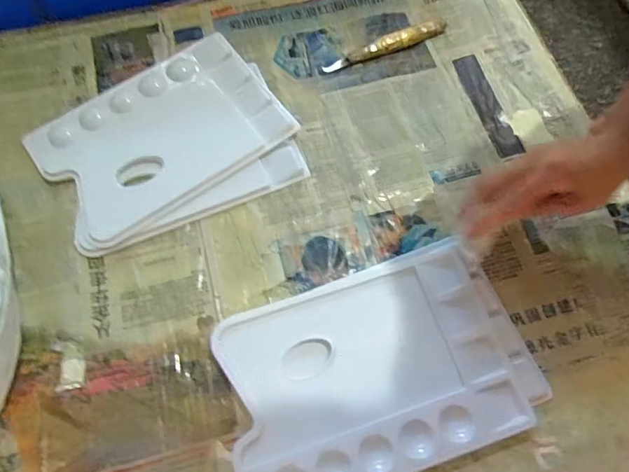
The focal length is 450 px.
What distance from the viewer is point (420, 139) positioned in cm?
47.3

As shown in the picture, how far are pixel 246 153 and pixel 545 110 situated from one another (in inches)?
12.86

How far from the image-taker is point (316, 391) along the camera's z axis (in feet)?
1.204

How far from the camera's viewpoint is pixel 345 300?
398mm

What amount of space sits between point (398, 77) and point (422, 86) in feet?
0.093

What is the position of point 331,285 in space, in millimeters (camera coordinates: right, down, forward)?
(16, 45, 408)

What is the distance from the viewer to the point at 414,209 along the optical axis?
0.442 meters

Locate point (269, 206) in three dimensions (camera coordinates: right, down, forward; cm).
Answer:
(-4.4, -2.9, 44.0)

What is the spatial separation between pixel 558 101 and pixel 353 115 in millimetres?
226

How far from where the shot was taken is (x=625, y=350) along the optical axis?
0.393m

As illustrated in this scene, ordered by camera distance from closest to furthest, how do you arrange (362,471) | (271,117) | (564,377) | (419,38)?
(362,471) < (564,377) < (271,117) < (419,38)

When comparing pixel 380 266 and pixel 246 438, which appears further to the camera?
pixel 380 266

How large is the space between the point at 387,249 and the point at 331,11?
307 millimetres

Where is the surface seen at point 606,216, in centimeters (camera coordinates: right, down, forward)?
(28.5, -2.0, 43.8)

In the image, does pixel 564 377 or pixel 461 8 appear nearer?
pixel 564 377

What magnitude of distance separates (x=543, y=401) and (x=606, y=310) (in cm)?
10.6

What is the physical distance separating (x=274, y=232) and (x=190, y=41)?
0.256 m

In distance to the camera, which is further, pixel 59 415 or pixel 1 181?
pixel 1 181

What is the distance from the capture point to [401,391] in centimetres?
36.7

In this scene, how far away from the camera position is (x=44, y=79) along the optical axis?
49.7cm

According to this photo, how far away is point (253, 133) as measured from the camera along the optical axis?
1.502ft

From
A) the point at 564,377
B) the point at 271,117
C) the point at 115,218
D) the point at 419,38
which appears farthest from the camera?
the point at 419,38

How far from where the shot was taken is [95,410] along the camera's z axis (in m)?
0.367
